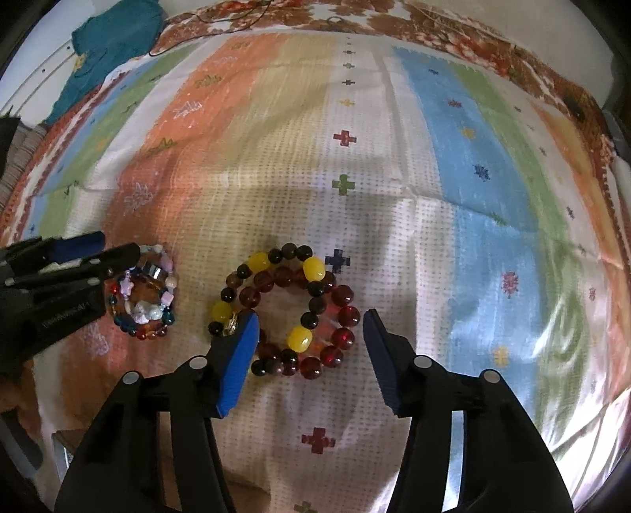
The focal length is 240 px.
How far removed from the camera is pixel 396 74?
25.2 cm

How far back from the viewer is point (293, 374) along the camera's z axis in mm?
130

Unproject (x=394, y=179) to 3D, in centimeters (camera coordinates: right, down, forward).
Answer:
(6.2, -6.2, 17.6)

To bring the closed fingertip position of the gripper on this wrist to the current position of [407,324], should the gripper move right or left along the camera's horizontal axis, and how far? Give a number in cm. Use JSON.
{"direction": "right", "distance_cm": 5.7}

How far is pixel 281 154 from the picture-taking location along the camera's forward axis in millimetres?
186

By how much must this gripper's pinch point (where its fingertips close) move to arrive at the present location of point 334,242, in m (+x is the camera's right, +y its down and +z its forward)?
(0.012, -0.047, 0.031)

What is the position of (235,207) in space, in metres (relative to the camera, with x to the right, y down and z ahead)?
(-0.059, -0.038, 0.172)

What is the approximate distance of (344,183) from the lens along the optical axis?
174 mm

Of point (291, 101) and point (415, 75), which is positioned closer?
point (291, 101)

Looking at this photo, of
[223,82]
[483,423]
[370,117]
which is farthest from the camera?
[223,82]

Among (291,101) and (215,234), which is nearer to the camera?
(215,234)

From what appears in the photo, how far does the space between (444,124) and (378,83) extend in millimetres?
98

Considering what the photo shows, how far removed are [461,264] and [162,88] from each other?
1.452ft

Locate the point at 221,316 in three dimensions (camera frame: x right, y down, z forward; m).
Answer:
(-0.060, 0.037, 0.143)

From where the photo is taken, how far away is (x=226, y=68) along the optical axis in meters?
0.26

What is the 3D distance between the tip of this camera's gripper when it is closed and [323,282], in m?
0.03

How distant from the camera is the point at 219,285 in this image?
15.3 centimetres

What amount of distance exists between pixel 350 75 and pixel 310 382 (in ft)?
1.08

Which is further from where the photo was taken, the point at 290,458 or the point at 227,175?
the point at 227,175

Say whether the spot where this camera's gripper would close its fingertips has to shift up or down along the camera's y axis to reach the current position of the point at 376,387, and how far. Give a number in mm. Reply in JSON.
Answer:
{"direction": "down", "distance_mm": 40}

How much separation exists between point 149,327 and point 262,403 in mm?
96

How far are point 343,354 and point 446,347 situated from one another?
0.07 m

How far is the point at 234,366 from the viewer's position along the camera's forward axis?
0.261ft

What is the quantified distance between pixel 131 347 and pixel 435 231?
0.794 feet

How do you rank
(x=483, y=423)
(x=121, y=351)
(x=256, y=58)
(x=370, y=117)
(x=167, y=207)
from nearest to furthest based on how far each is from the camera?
(x=483, y=423)
(x=121, y=351)
(x=167, y=207)
(x=370, y=117)
(x=256, y=58)

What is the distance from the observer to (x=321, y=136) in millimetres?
194

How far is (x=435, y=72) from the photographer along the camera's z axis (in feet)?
0.89
